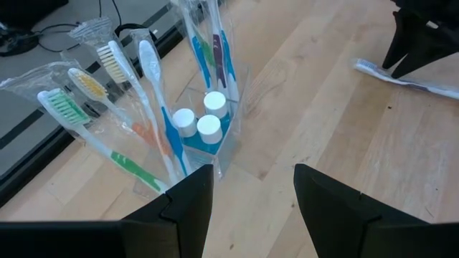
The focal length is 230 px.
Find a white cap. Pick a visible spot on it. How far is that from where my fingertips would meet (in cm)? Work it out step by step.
Where the fingertips would meet: pixel (252, 171), depth: about 11.0 cm
White cap: pixel (209, 126), depth: about 21.7 cm
Ahead = object depth - fingertip depth = 21.7 - 11.0 = 10.7 cm
Right of the fingertips: about -3.0 cm
Down from the fingertips: about -2.4 cm
Straight-line distance = sqrt(ahead^2 + right^2 + down^2) = sqrt(10.7^2 + (-3.0)^2 + (-2.4)^2) = 11.4 cm
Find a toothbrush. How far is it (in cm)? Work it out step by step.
Location: (150, 64)
Edge pixels: (143, 40), (179, 162)
Apparent size = sqrt((179 - 143)^2 + (162 - 40)^2) = 127 px
Real size: about 11.3 cm
Depth = focal length * real size / apparent size = 230 * 11.3 / 127 = 20.5 cm
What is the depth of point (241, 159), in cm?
30.5
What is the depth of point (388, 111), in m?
0.329
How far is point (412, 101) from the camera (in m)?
0.335
